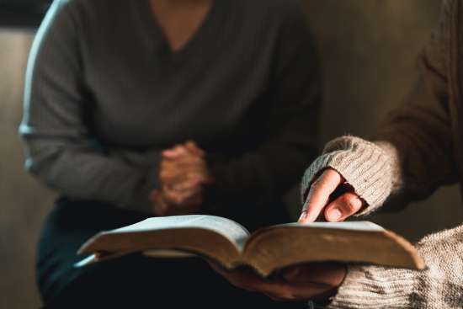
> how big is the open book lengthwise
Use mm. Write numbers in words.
two hundred sixty-seven millimetres
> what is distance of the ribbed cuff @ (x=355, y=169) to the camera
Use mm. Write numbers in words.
nine hundred fifty-seven millimetres
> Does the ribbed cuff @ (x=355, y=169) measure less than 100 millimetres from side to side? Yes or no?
yes
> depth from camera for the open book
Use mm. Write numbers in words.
eight hundred seven millimetres
